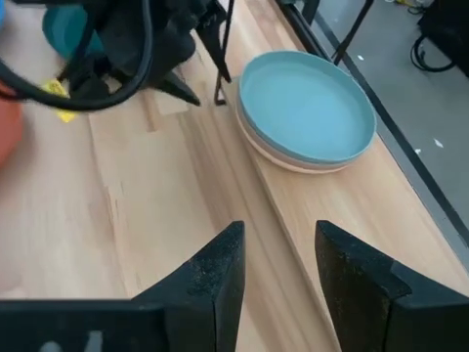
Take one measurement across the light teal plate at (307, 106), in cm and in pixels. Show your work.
Actual size ≈ 19.1 cm
Opposite edges: (242, 75), (370, 139)
Apparent size = √((370 - 242)² + (139 - 75)²) = 143 px
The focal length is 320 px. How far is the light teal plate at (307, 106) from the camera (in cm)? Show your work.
Depth = focal length × actual size / apparent size = 320 × 19.1 / 143 = 42.7 cm
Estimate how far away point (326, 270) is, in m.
0.095
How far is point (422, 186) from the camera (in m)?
1.710
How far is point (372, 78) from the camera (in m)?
2.014
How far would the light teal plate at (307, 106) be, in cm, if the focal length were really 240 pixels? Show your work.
Depth = focal length × actual size / apparent size = 240 × 19.1 / 143 = 32.1 cm
